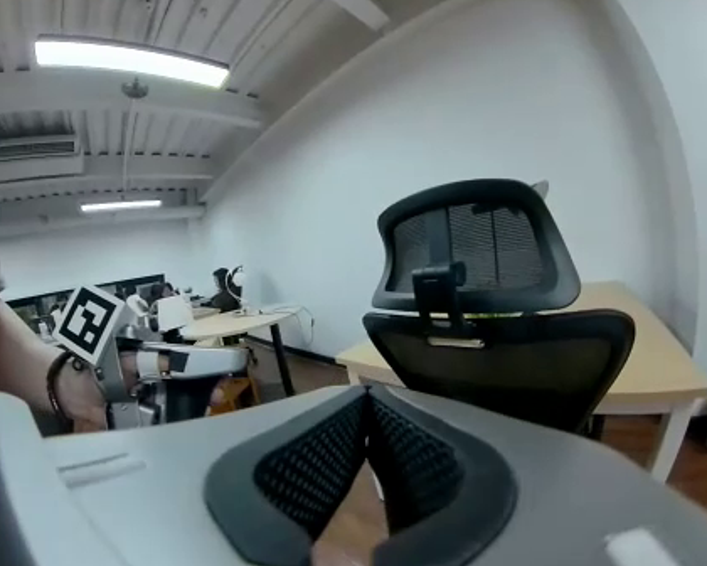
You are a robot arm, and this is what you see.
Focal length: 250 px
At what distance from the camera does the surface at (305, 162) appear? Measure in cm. That's 208.9cm.
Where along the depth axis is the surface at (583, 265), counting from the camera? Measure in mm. It's about 984mm away.
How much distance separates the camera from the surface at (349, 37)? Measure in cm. Roughly 142.9cm from the viewpoint.
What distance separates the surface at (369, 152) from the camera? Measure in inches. I'd estimate 65.4in.
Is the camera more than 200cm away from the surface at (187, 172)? Yes.
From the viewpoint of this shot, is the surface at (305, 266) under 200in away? Yes.
